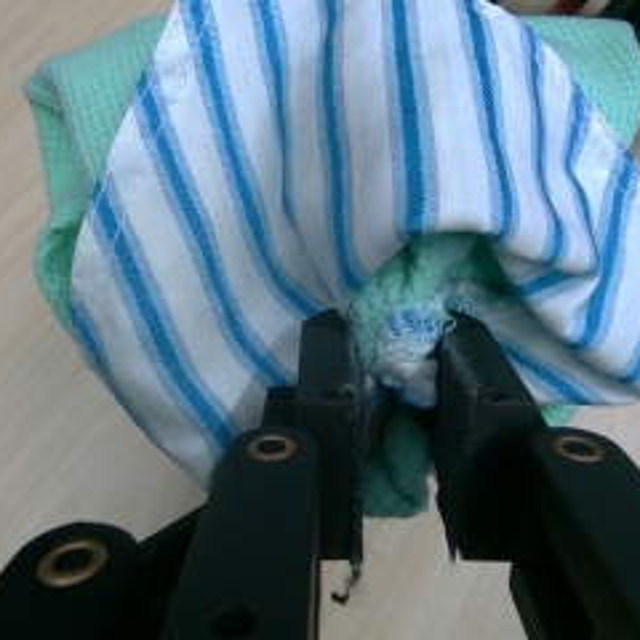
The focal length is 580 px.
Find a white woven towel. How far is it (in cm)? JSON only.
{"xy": [374, 172], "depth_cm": 8.2}
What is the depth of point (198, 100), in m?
0.089
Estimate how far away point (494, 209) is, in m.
0.080
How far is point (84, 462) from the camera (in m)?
0.229
